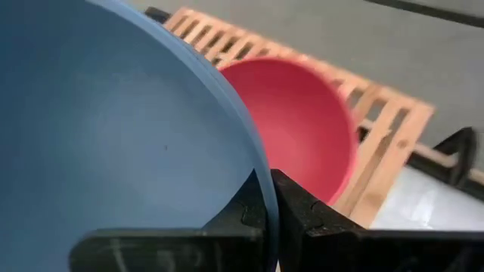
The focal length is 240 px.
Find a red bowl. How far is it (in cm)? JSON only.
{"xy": [298, 109], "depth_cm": 22.6}
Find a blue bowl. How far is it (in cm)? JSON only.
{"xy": [131, 151], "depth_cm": 12.8}
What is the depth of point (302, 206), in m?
0.069
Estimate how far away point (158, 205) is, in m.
0.132
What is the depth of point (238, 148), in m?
0.102
